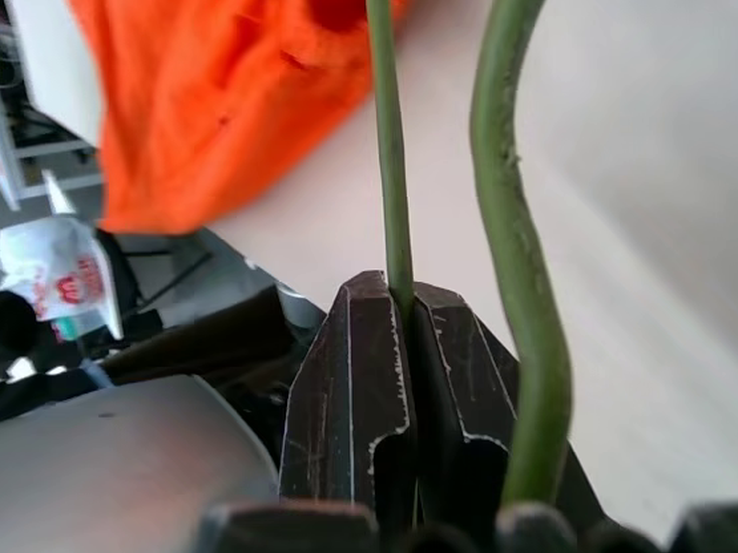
Query: What's the depth to the spot at (706, 367) in metres? Leave out the unit.
Result: 0.127
Query: which one is more distant the spot at (415, 301) or the spot at (696, 391)
Result: spot at (696, 391)
Query: Camera-to-spot at (238, 407) range in metres? Leave out the unit.
Result: 0.408
Query: Find the difference in distance from the camera, the spot at (56, 414) versus the spot at (702, 293). Give it in metres. Leave out the unit.
Result: 0.244
